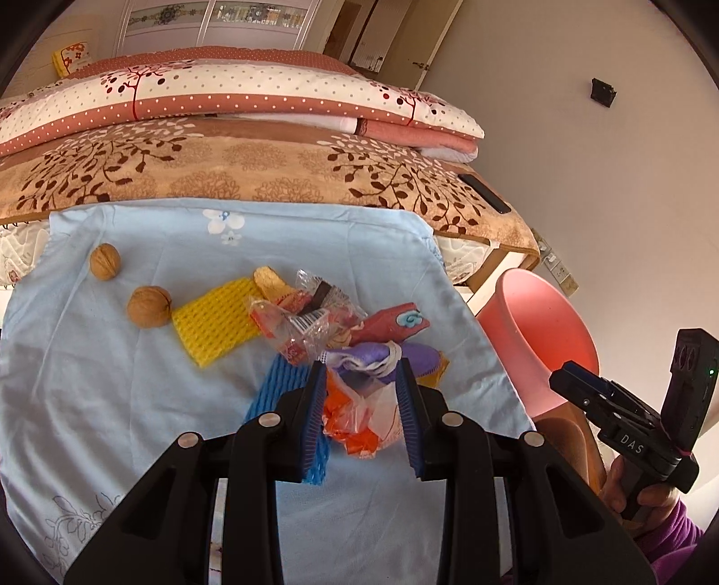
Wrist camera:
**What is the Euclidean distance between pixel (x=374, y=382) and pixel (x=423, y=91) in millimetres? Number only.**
2732

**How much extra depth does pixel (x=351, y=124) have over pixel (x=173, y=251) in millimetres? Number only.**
310

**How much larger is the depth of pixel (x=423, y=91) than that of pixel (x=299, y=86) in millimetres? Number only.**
1579

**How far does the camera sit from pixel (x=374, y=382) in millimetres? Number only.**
180

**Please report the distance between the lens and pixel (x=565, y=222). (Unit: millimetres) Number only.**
1111

